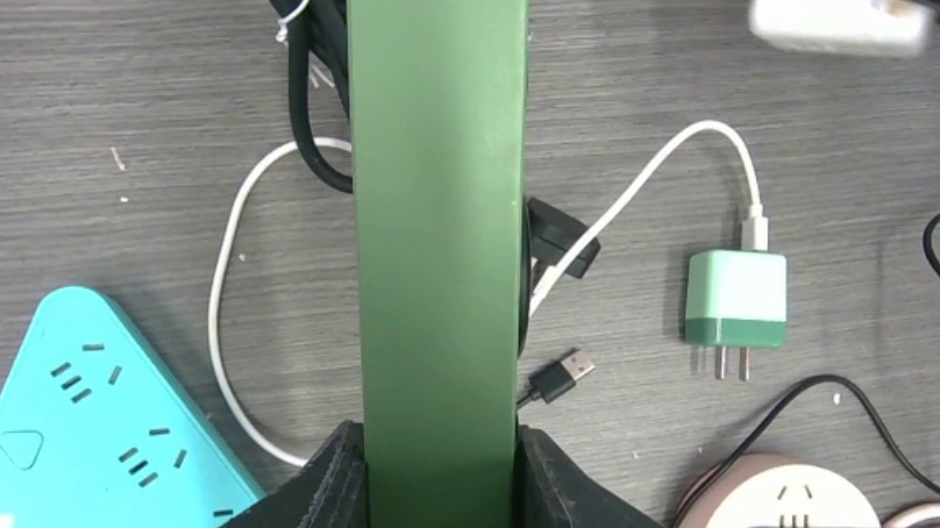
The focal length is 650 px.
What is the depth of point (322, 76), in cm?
29.0
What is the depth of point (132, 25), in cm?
27.7
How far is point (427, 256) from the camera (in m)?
0.107
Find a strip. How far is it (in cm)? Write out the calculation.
Pixel: (433, 210)
Edge pixels: (361, 357), (517, 357)
Apparent size = 517 − 361 = 156 px
Real size ≈ 2.7 cm
Depth = focal length × real size / apparent size = 650 × 2.7 / 156 = 11.3 cm
